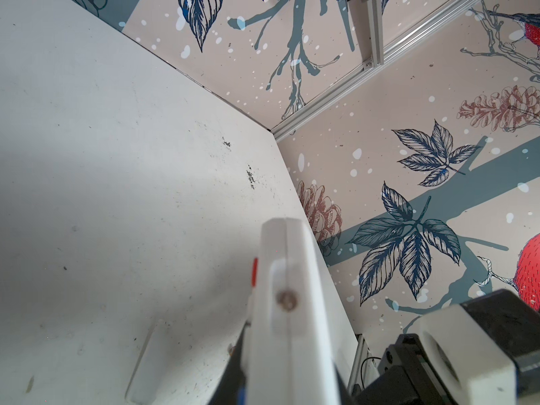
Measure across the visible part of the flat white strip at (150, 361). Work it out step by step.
True size ~ 2.8 cm
Opposite edges: (138, 357), (166, 368)
Apparent size = sqrt((166 - 138)**2 + (368 - 357)**2) = 30 px
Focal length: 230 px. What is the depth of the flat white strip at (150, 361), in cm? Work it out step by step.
Depth = focal length * true size / apparent size = 230 * 2.8 / 30 = 21.5 cm
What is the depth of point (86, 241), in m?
0.209
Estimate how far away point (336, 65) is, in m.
0.724
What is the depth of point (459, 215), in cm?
62.8
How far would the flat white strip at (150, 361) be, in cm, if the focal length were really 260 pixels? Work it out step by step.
Depth = focal length * true size / apparent size = 260 * 2.8 / 30 = 24.3 cm
